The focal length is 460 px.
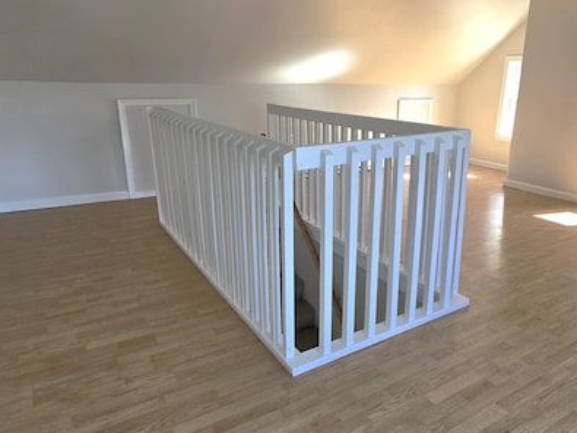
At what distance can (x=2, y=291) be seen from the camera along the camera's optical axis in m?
2.97

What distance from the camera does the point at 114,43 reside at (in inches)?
164

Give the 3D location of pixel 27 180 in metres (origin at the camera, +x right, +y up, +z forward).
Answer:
(-2.45, 0.34, 4.70)

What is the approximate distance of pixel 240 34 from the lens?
4358 mm

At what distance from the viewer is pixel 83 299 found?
9.30 ft

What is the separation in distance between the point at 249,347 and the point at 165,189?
1.94m

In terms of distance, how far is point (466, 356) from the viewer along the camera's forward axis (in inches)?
82.5

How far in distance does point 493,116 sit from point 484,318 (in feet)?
16.0

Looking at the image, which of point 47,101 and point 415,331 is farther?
point 47,101

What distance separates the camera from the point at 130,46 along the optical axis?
4.24 meters

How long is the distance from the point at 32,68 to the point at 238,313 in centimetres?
319

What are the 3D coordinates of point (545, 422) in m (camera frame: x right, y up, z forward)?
(1.00, -0.80, 1.67)

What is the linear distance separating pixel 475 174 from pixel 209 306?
184 inches

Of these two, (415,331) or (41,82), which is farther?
(41,82)

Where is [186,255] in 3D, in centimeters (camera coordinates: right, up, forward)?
(-72, -28, 342)

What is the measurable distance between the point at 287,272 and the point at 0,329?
5.21ft

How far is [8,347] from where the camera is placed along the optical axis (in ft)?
7.80

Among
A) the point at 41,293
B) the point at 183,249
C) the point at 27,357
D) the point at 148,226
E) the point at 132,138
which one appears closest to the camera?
the point at 27,357

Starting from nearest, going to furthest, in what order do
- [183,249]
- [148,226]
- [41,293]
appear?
[41,293] < [183,249] < [148,226]

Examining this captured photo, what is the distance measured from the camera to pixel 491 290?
273cm

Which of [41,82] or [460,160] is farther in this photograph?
[41,82]

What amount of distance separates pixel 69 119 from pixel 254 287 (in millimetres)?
3306

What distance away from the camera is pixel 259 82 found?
17.5 ft
